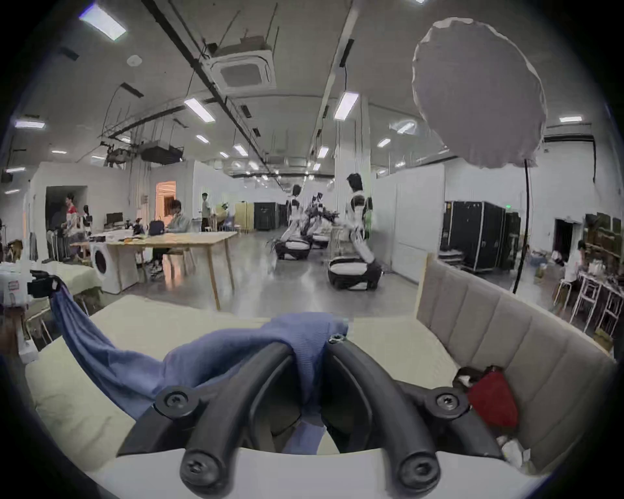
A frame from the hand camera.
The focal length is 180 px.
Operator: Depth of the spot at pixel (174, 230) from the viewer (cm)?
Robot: 249.0 centimeters
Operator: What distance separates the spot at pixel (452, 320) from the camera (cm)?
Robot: 59.9 centimeters
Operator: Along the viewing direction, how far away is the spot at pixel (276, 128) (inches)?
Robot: 275.5 inches
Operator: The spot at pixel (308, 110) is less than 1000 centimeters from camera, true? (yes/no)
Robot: Yes
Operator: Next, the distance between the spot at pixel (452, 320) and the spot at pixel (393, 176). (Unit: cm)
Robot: 286.6 centimeters
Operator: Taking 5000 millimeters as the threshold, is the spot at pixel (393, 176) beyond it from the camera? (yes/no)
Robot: No
